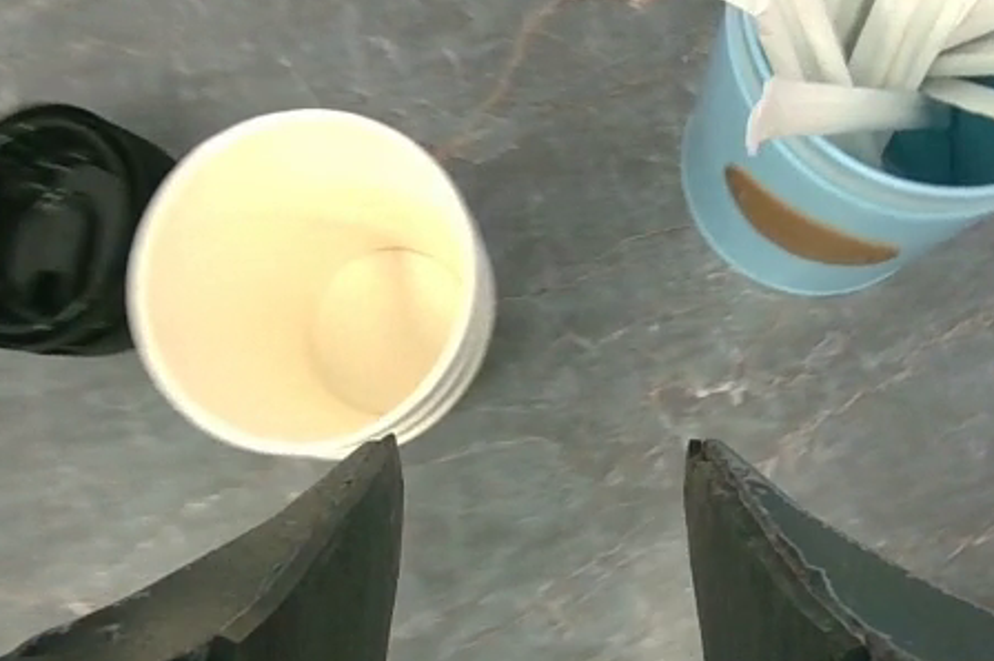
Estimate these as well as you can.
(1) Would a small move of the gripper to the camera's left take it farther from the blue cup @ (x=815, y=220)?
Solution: yes
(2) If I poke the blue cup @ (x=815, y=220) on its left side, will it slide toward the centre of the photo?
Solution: no
